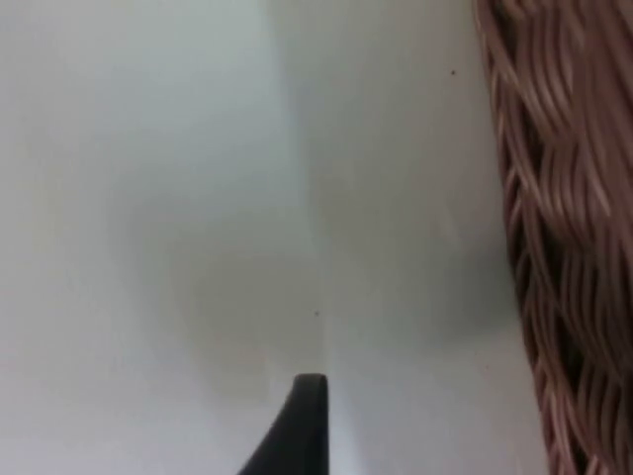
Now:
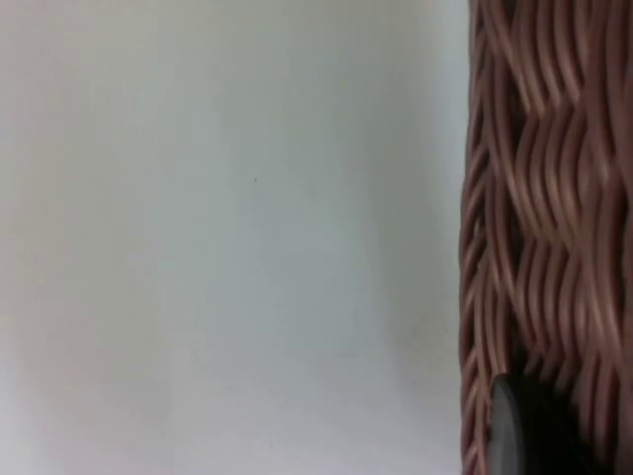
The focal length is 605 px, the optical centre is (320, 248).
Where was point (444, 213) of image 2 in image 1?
out of view
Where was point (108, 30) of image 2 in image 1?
out of view
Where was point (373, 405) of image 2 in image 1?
out of view
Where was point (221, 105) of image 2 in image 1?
out of view
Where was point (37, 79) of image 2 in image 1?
out of view
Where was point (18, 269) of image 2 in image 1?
out of view
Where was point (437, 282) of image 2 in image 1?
out of view
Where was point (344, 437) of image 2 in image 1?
out of view
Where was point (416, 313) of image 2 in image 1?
out of view
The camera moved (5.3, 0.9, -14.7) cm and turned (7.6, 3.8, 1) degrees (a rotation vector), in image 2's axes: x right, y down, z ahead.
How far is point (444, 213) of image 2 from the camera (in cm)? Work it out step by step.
Same point in image 1: out of view, so can't triangulate
Depth ≈ 33.8 cm
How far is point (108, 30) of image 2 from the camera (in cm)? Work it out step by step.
Same point in image 1: out of view, so can't triangulate
Depth ≈ 28.0 cm
